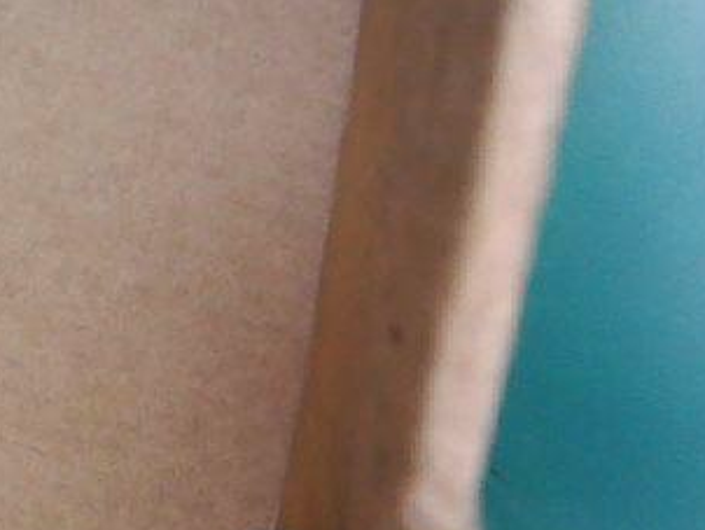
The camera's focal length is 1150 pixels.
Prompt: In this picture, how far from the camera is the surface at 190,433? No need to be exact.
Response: around 18 cm

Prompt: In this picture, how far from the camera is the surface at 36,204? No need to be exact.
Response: around 18 cm

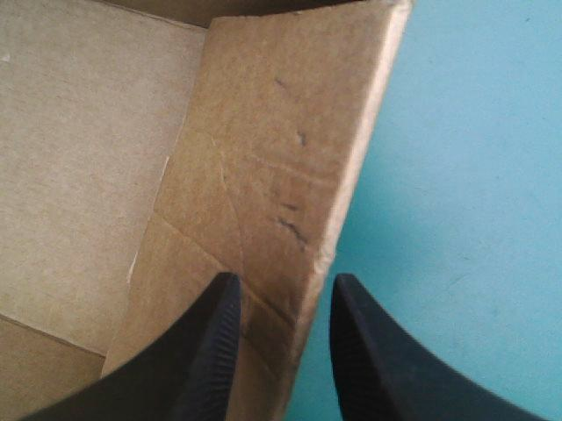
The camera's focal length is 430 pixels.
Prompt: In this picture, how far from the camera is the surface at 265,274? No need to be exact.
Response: around 12 cm

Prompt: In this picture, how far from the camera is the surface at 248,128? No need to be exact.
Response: around 15 cm

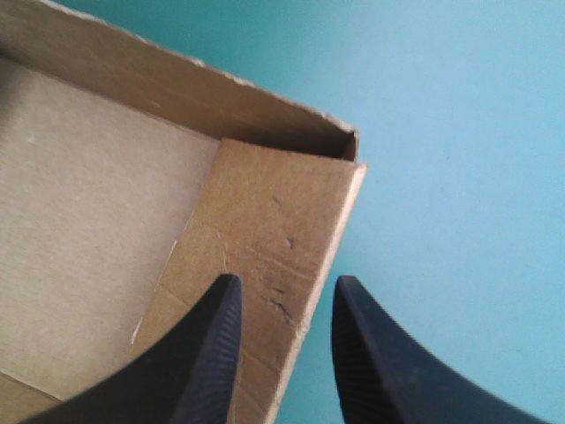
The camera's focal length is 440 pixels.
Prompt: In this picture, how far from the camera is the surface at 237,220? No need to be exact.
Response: around 21 cm

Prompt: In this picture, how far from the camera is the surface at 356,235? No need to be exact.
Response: around 27 cm

